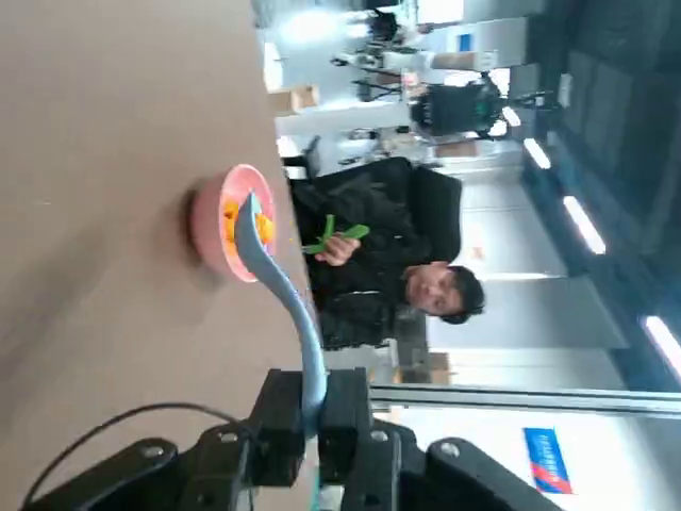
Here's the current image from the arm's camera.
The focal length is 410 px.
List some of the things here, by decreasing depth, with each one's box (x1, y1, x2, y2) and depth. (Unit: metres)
blue red poster: [524, 428, 574, 494], 3.309 m
cardboard box: [429, 352, 450, 385], 3.165 m
cardboard box: [434, 139, 479, 158], 2.219 m
cardboard box: [269, 85, 319, 116], 2.155 m
black office chair: [410, 72, 559, 139], 2.072 m
black office chair: [309, 158, 463, 350], 1.521 m
pink bowl: [190, 164, 276, 282], 0.416 m

